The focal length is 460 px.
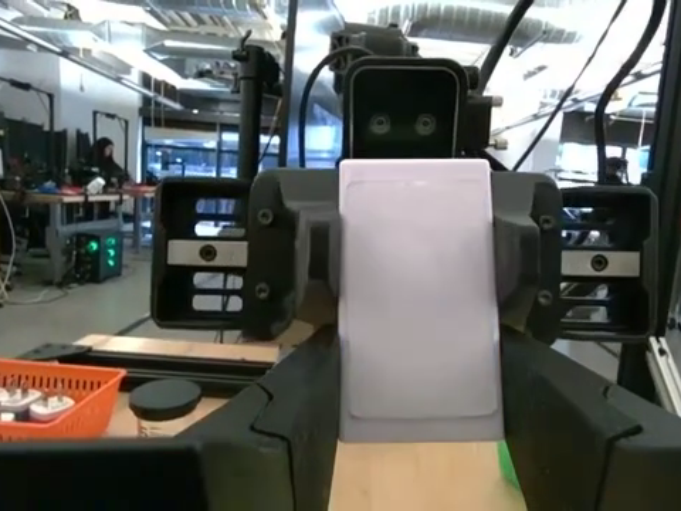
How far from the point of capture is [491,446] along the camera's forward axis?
1.496ft

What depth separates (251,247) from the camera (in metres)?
0.158

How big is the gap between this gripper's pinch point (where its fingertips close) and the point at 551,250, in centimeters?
6.8

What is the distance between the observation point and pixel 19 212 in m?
3.834

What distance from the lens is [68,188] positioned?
416.0cm

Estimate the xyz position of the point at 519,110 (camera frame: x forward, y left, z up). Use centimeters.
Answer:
(420.3, -168.6, 136.4)

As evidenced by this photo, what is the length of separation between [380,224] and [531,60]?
15.582ft

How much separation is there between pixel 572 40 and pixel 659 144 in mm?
4099

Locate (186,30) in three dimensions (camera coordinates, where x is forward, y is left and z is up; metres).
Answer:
(4.850, 1.578, 2.321)

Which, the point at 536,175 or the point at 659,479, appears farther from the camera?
the point at 536,175

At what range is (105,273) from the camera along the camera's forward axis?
4205 mm

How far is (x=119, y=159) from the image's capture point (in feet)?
16.464

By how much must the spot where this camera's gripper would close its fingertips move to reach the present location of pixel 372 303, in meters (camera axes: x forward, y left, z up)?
(-0.008, 0.010, 0.010)

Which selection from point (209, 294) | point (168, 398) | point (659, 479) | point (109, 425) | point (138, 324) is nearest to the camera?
point (659, 479)

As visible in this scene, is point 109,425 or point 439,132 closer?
point 439,132

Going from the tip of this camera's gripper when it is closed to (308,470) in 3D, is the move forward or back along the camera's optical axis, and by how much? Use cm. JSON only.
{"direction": "back", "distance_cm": 3.5}

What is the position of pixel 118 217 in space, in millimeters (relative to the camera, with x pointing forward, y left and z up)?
(4545, 2120, 360)

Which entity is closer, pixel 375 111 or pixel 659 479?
pixel 659 479

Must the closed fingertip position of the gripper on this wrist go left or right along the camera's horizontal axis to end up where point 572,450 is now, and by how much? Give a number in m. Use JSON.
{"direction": "right", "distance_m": 0.018}

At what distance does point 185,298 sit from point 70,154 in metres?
5.100

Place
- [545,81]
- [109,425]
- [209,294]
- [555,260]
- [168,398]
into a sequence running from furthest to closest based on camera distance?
[545,81] > [109,425] > [168,398] > [209,294] > [555,260]

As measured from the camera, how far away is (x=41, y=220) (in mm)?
3989

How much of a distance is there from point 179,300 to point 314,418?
119 mm

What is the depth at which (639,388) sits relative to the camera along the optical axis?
1.676ft

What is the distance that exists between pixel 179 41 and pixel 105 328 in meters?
3.300

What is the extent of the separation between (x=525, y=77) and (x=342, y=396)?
4729 millimetres

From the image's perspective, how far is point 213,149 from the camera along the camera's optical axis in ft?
16.719
